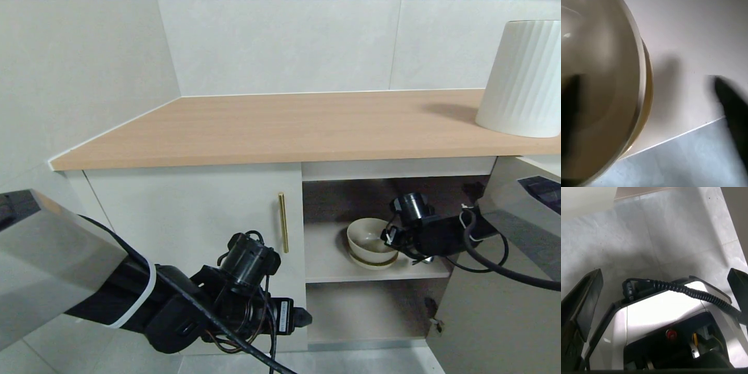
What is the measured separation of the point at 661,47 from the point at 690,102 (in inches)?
2.13

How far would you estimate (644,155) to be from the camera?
60.9 cm

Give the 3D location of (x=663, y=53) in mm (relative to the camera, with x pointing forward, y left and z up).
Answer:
(190, -7, 36)

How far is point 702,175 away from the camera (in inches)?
23.04

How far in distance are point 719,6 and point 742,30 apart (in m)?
0.028

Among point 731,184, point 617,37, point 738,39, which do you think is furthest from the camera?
point 731,184

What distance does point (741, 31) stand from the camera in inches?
7.17

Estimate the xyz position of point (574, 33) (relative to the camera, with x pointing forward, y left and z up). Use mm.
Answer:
(155, 61, 46)

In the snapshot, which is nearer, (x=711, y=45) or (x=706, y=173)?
(x=711, y=45)

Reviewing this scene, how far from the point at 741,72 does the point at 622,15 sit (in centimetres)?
11.2

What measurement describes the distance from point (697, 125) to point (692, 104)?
18 mm

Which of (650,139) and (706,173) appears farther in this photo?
(706,173)

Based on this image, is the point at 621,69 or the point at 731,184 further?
the point at 731,184

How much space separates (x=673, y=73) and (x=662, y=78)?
1.1cm

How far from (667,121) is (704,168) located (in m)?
0.449

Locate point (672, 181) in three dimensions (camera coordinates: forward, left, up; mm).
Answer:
(598, -47, -240)

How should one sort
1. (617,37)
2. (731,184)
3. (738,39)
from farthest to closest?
(731,184) > (738,39) > (617,37)

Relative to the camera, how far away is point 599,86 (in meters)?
0.154

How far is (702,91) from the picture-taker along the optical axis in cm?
18.4

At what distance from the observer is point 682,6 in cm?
19.1

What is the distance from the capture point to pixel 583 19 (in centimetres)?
14.6

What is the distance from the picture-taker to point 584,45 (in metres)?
0.156

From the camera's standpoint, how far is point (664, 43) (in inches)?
7.49
